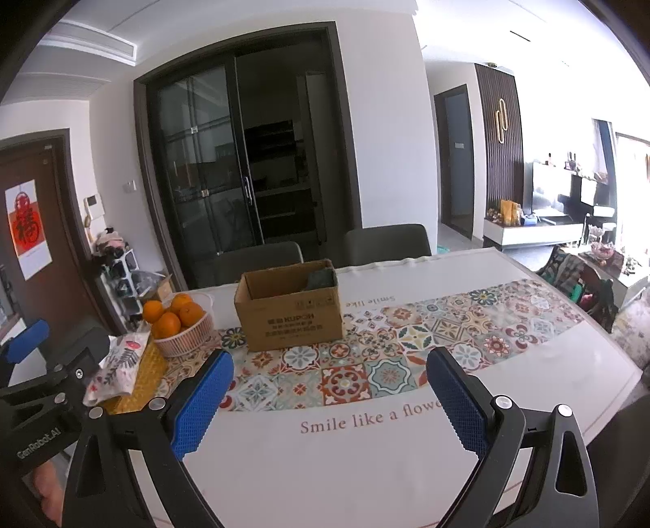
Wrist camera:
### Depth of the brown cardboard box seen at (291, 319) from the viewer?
54.7 centimeters

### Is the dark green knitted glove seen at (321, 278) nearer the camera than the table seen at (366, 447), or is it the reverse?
The table

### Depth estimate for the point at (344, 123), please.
140.3 centimeters

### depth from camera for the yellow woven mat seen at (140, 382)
41.6 centimeters

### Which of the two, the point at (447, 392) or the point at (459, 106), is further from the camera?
The point at (459, 106)

